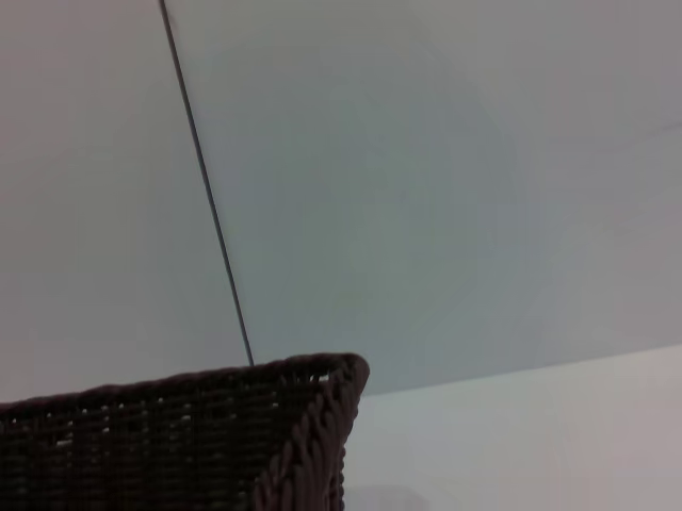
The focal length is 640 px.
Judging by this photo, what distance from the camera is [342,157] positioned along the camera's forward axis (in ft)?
1.651

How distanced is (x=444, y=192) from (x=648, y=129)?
0.149m

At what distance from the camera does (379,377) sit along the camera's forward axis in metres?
0.587

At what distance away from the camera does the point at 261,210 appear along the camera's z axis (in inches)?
20.98

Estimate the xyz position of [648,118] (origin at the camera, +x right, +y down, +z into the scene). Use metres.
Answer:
(0.211, -0.098, 0.459)

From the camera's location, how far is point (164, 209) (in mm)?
514

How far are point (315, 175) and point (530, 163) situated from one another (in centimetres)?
16.4

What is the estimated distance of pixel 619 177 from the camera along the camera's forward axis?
0.478 meters

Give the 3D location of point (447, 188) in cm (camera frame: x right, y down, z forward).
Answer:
(7.7, -5.3, 50.2)

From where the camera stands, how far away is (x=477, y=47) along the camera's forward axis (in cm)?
45.5

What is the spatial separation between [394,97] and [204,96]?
5.76 inches

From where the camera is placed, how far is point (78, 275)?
50.4 centimetres

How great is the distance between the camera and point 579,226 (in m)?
0.499

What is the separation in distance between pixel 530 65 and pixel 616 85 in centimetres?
6.1
